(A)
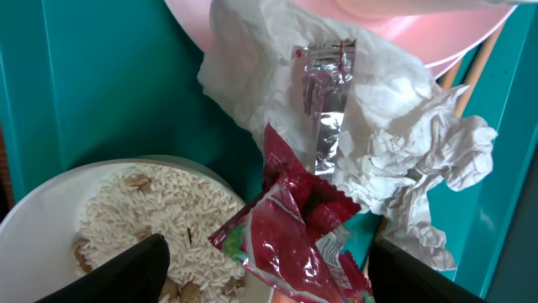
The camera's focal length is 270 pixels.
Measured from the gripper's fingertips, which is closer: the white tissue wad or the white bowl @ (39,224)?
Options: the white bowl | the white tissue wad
the white tissue wad
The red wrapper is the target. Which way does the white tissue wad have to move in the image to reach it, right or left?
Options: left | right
left
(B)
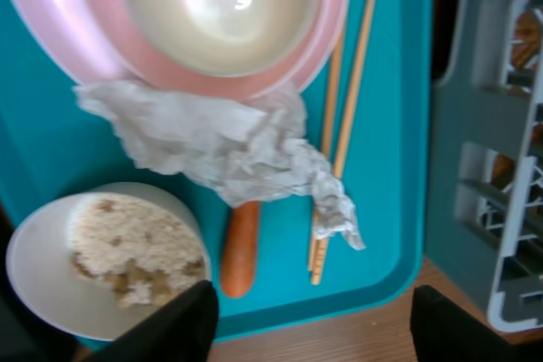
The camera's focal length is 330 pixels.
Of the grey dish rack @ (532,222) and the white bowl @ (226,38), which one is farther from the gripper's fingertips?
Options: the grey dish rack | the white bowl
the grey dish rack
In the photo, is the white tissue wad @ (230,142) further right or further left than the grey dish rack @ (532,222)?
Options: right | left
left
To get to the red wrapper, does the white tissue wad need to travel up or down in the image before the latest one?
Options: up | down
down
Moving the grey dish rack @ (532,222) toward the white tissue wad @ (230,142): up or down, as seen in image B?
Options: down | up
up
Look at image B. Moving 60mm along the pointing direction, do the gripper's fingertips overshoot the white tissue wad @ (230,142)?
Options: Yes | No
No
